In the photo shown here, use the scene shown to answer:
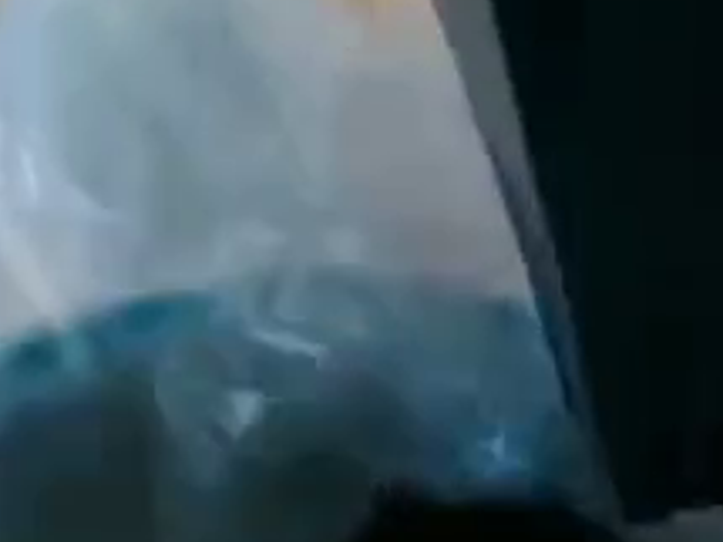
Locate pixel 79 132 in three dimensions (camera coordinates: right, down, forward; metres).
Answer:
(-0.042, -0.020, 0.164)

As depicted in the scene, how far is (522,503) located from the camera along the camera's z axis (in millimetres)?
92

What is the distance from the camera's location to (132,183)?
0.538 ft

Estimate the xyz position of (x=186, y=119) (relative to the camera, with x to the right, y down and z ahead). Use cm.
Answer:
(-2.6, -2.2, 16.5)

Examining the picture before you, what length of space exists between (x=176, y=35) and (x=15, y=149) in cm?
3.0

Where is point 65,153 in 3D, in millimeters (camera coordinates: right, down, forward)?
(-44, -17, 164)

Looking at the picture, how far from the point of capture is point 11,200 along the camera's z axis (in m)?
0.163

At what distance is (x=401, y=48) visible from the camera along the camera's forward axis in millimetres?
166

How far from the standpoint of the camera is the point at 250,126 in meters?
0.165

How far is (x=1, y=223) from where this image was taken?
6.42 inches

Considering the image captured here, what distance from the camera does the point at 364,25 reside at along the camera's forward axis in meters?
0.166

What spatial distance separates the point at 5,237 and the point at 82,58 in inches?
1.14

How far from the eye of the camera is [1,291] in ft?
0.531

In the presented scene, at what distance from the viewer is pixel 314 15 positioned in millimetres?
166
